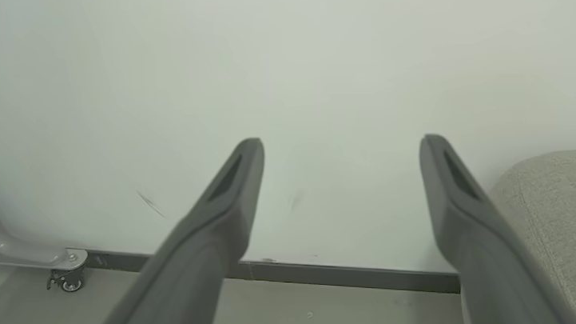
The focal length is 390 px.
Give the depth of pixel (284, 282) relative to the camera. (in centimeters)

I'd say 73.9 cm.

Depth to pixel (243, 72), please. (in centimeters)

Approximately 51.5 cm.

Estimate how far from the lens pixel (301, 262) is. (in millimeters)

It's about 706 mm away.

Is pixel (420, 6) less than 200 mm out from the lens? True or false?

false

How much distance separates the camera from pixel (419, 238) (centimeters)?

Estimated at 61.1 cm.

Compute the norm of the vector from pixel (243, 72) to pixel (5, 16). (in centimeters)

I get 34.2 cm.

